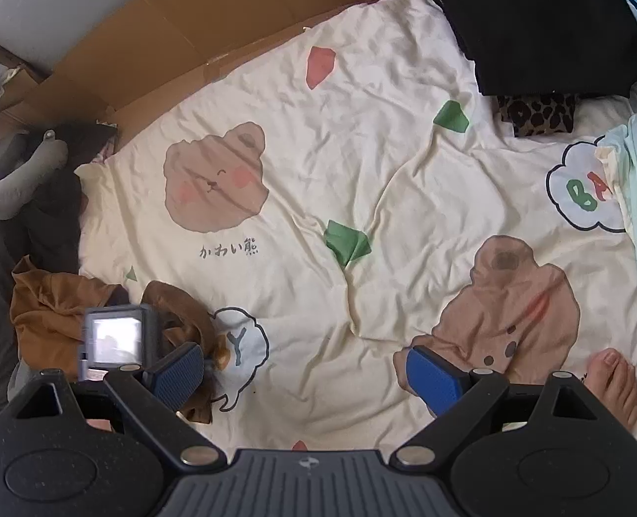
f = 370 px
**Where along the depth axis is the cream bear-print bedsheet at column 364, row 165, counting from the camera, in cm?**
46.1 centimetres

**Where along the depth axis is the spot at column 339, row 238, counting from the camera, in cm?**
45.5 centimetres

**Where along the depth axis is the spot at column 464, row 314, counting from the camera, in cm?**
38.1 centimetres

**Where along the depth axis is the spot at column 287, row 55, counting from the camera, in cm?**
55.2 centimetres

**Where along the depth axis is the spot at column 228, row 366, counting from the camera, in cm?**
47.4 centimetres

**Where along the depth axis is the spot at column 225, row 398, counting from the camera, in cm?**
46.7 centimetres

